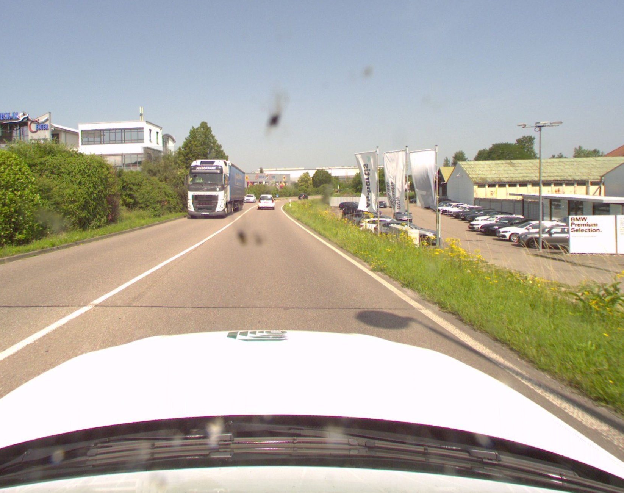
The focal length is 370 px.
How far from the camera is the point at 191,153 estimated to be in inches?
1750

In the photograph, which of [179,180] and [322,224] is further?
[179,180]

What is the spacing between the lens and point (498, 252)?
22.6 metres

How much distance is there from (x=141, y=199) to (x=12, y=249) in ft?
40.6

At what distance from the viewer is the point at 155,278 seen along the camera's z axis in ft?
21.6

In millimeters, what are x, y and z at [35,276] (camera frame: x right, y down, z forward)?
(-5633, 640, 6825)

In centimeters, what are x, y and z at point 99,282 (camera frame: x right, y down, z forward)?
(-387, 67, 627)

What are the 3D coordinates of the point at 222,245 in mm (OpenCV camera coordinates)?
(-2782, -33, 10959)

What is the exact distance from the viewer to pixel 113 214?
52.0 ft

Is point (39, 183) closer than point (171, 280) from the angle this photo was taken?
No

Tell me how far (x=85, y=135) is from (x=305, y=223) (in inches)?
2107

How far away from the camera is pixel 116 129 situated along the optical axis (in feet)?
178

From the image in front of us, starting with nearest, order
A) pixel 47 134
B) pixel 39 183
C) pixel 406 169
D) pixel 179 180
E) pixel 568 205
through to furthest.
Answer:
pixel 39 183 → pixel 406 169 → pixel 179 180 → pixel 568 205 → pixel 47 134

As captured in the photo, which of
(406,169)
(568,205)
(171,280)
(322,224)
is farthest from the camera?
(568,205)

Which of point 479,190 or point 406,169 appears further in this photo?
point 479,190

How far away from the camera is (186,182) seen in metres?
28.1

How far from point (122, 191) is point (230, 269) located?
58.1 ft

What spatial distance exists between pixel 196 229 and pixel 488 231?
25.1 m

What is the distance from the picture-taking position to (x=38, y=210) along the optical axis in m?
10.3

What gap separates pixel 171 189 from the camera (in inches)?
1021

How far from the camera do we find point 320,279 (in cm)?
677

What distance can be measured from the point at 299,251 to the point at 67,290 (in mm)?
5644

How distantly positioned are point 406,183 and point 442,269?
635 inches
